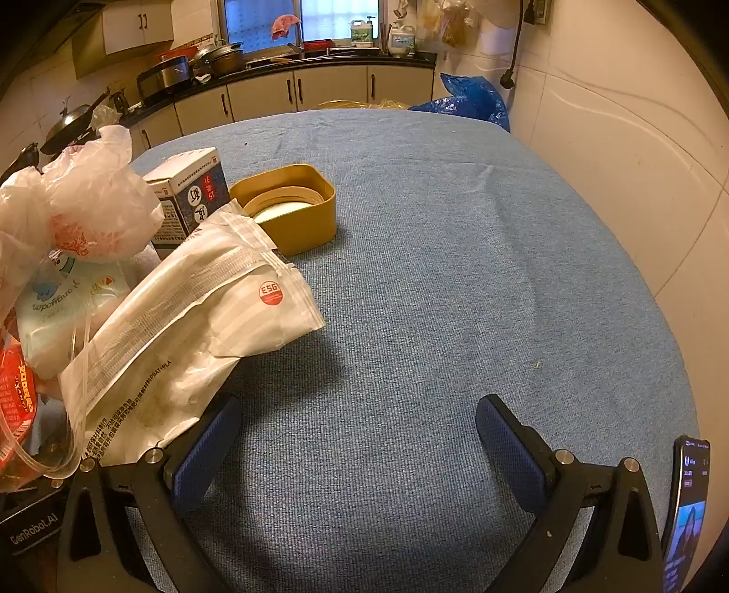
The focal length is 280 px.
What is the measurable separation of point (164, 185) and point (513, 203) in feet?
0.847

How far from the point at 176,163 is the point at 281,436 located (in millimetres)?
135

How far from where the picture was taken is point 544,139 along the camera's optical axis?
0.403 meters

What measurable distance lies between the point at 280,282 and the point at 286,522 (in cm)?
9.5

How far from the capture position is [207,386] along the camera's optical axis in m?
0.085

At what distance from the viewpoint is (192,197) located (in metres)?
0.107

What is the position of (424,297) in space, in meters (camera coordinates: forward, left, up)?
(0.147, -0.035, 0.009)

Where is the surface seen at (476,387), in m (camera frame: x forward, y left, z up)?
(0.117, -0.054, -0.033)

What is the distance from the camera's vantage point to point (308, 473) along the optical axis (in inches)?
3.79

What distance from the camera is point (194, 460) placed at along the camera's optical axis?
0.210 ft

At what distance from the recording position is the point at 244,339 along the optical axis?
9.3 centimetres

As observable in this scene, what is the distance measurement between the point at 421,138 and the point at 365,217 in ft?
0.647

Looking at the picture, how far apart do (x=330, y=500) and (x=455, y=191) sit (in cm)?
23.5

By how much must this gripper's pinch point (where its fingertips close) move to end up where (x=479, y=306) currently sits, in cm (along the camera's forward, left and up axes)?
(1.4, -6.5, 4.1)

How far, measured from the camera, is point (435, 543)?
7.8cm

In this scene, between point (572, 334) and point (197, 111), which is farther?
point (197, 111)

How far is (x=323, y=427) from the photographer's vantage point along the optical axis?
0.353 feet

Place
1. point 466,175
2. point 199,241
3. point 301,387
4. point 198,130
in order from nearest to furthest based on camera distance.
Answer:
point 199,241 < point 301,387 < point 466,175 < point 198,130

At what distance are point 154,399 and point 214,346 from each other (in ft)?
0.102

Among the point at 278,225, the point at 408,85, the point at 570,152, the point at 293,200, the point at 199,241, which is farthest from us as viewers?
the point at 408,85

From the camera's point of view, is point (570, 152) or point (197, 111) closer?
point (570, 152)

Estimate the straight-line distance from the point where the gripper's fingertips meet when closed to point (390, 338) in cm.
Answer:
2.9

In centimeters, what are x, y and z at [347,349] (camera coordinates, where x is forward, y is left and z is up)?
(12.9, 0.5, -1.6)

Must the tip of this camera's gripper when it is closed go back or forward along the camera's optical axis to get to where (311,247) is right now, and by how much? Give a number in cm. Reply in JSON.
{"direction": "forward", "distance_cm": 3.8}

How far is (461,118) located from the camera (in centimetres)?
37.7

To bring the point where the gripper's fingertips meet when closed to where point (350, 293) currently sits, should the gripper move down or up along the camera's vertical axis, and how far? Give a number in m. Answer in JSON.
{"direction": "up", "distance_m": 0.047}

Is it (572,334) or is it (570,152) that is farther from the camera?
(570,152)
